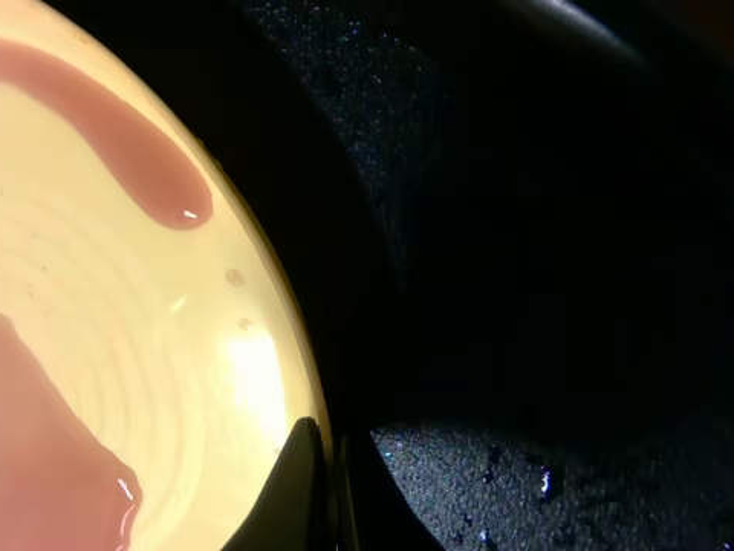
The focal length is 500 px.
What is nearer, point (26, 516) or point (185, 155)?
point (185, 155)

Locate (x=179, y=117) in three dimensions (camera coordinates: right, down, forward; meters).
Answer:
(-0.035, -0.029, 0.088)

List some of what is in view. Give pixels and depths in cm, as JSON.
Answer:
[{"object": "plate", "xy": [61, 306], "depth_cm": 10.2}]

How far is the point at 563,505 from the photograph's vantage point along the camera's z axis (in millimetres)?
102

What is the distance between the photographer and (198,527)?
0.367 feet

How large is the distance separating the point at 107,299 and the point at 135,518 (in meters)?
0.06

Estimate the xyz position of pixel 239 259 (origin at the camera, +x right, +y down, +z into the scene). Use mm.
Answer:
(-24, -3, 92)

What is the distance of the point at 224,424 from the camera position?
4.01 inches

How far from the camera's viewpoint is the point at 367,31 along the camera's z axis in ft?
0.28

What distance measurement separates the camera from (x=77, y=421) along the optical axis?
0.363 ft

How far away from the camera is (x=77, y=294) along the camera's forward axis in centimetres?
10.1

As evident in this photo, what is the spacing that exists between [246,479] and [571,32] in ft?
0.34

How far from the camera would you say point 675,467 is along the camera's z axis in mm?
95

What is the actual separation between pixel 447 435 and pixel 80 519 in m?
0.10

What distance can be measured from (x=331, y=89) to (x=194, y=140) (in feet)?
0.09

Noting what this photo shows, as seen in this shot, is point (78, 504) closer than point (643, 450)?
No

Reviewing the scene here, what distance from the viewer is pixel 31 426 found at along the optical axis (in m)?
0.11
